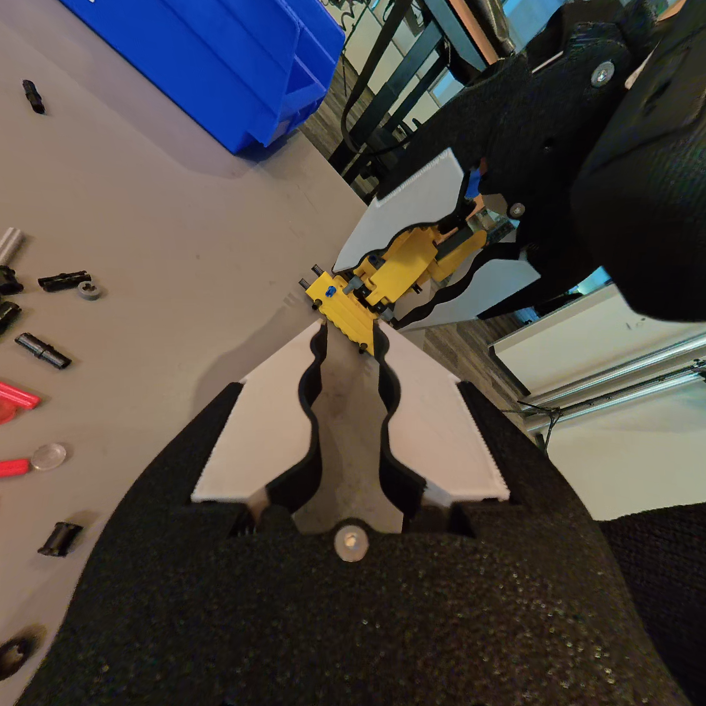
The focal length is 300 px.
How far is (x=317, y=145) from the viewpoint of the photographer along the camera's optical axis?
251.3cm

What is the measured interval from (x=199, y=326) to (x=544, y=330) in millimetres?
3081

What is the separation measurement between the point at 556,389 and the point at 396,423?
3.267 m

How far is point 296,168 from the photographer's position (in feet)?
1.077

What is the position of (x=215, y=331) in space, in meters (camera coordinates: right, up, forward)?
(-0.076, 0.012, 0.163)

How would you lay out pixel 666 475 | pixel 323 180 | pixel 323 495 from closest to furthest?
pixel 323 495, pixel 323 180, pixel 666 475

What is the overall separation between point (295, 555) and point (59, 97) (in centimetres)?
26.2

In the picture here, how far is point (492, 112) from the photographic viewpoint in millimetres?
114

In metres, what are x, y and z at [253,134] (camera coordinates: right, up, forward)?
(-0.080, 0.175, 0.238)

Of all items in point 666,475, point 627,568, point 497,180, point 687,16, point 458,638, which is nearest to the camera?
point 458,638

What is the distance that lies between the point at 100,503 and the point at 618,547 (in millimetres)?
311

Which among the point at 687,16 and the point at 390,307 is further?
the point at 390,307

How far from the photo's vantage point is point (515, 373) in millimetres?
2966

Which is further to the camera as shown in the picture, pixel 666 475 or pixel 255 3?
pixel 666 475

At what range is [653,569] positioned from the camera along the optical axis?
193 millimetres

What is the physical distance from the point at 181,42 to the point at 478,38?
4.287 feet

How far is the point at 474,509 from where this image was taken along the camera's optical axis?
61 mm

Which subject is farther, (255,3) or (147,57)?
(147,57)

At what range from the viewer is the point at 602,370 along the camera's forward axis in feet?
8.604

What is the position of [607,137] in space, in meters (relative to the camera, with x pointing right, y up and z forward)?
(0.052, 0.044, 0.061)

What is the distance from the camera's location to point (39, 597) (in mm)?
84

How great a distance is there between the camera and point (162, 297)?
152 mm
